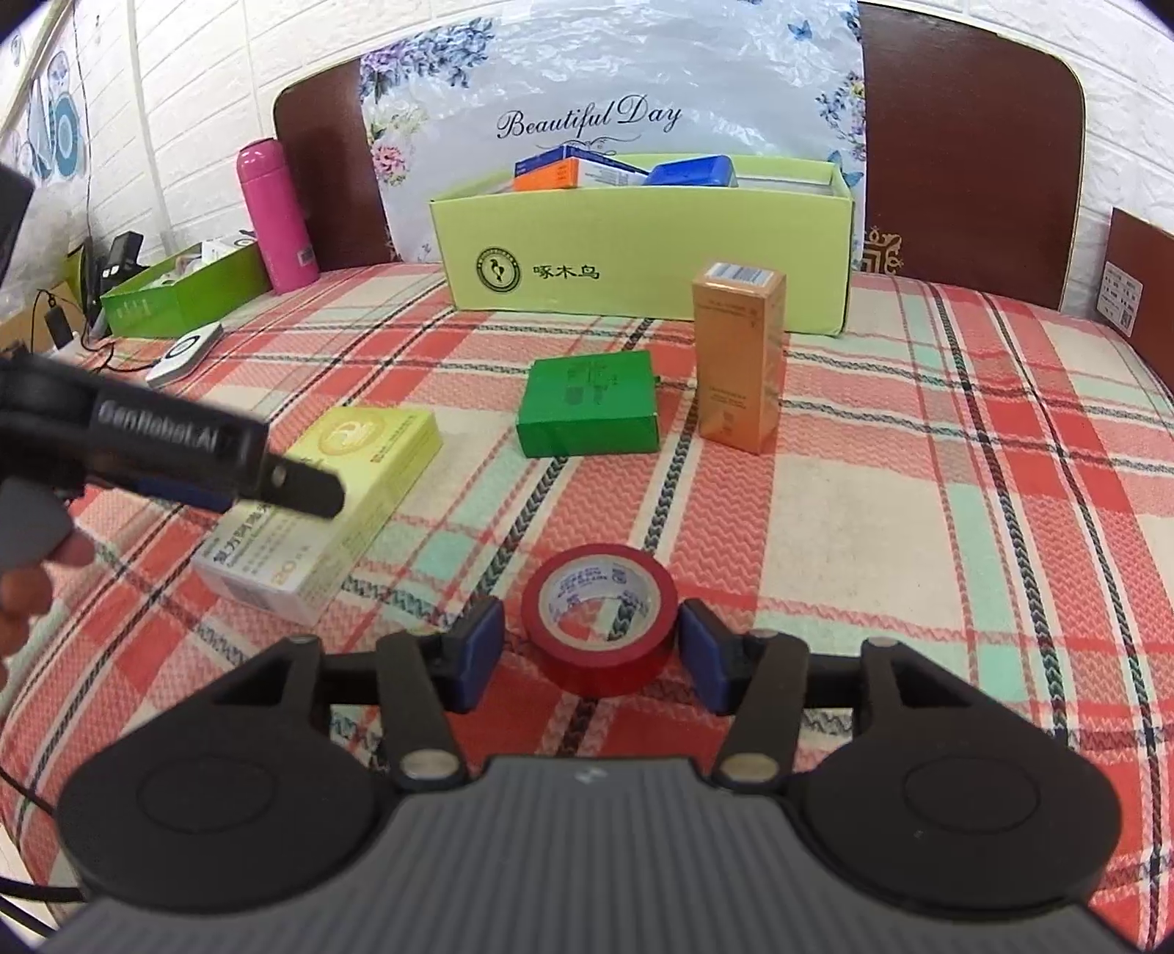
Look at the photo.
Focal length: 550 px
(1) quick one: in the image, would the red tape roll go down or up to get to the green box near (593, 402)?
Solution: Up.
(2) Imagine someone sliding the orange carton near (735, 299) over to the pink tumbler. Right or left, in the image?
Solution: Left.
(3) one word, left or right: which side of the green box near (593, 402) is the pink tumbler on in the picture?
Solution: Left.
